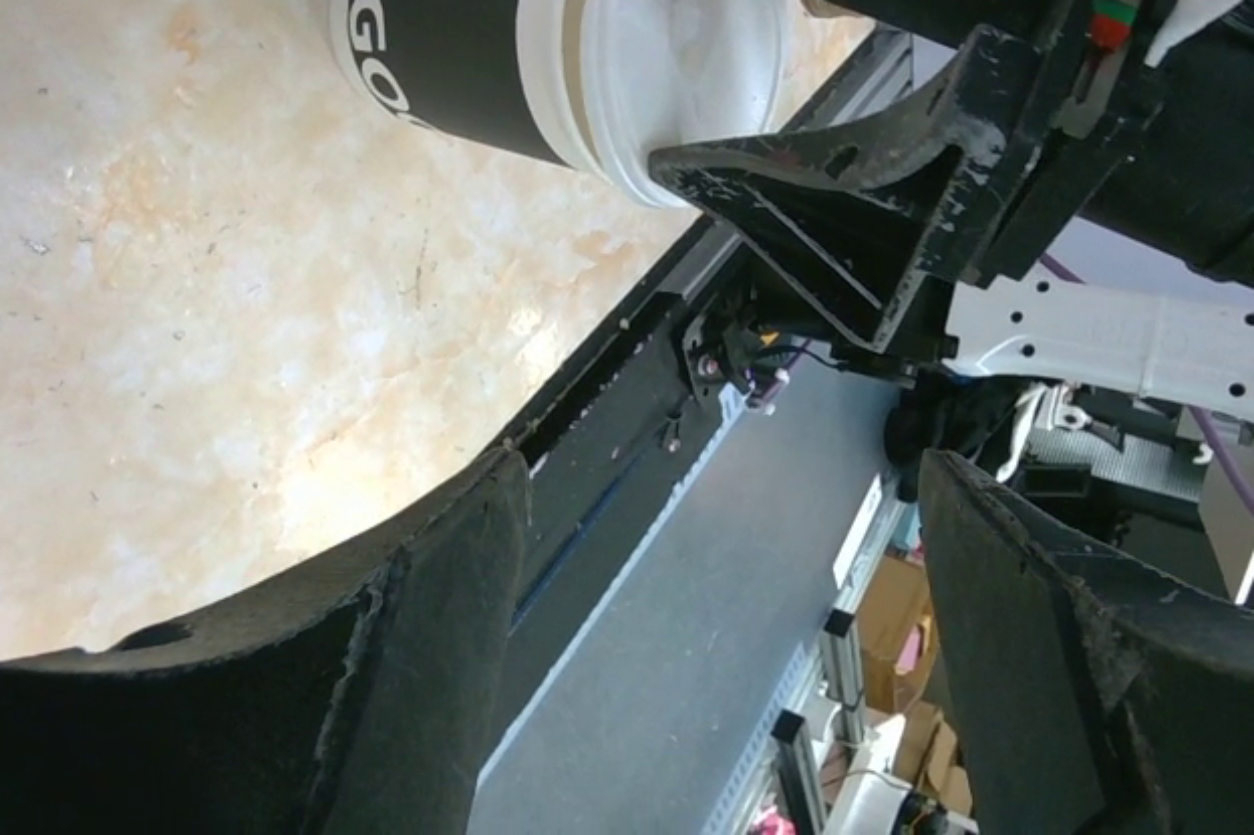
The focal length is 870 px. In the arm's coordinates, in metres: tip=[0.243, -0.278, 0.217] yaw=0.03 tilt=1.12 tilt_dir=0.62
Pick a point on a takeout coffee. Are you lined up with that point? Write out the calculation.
Takeout coffee: pixel (457, 23)
Going straight down, the gripper lands at: (106, 299)
Error right in the picture: about 0.075 m
Error up in the picture: about 0.074 m
Picture right, in the arm's axes = (cos(yaw), sin(yaw)) = (cos(0.03), sin(0.03)) = (1.000, 0.030)
Picture up, in the arm's axes = (-sin(yaw), cos(yaw)) = (-0.030, 1.000)
Move = error right * picture right + error up * picture up = 0.075 * (1.000, 0.030) + 0.074 * (-0.030, 1.000) = (0.073, 0.076) m
Target = tip + move = (0.243, -0.278) + (0.073, 0.076) = (0.316, -0.202) m
Length of the move = sqrt(0.073^2 + 0.076^2) = 0.105 m
Lined up (within 0.02 m)? 0.105 >= 0.02, so no
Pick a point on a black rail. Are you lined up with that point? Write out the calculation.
Black rail: pixel (616, 431)
Going straight down, the gripper lands at: (106, 299)
Error right in the picture: about 0.243 m
Error up in the picture: about -0.138 m
Picture right, in the arm's axes = (cos(yaw), sin(yaw)) = (cos(0.03), sin(0.03)) = (1.000, 0.030)
Picture up, in the arm's axes = (-sin(yaw), cos(yaw)) = (-0.030, 1.000)
Move = error right * picture right + error up * picture up = 0.243 * (1.000, 0.030) + (-0.138) * (-0.030, 1.000) = (0.247, -0.131) m
Target = tip + move = (0.243, -0.278) + (0.247, -0.131) = (0.490, -0.409) m
Length of the move = sqrt(0.247^2 + (-0.131)^2) = 0.280 m
Lined up (within 0.02 m)? 0.280 >= 0.02, so no
